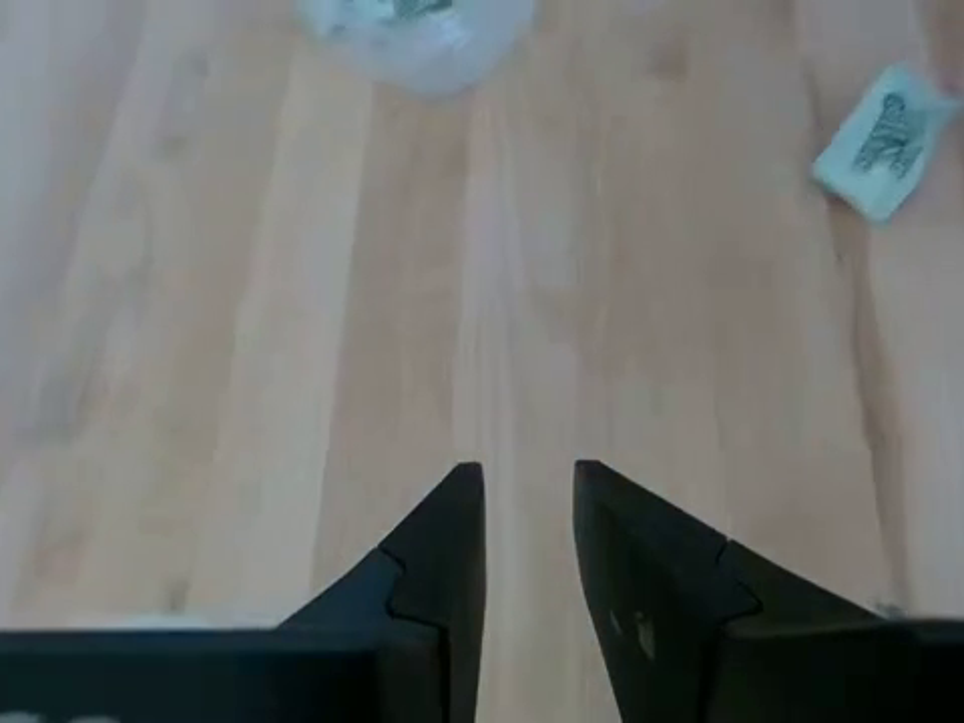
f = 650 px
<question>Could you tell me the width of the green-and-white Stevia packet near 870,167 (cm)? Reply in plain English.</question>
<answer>About 3.2 cm, judging by the image.</answer>
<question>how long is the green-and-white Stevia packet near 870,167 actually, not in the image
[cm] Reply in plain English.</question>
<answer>5.3 cm.</answer>
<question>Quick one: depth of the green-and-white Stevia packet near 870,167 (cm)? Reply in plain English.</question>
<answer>Depth: 23.6 cm.</answer>
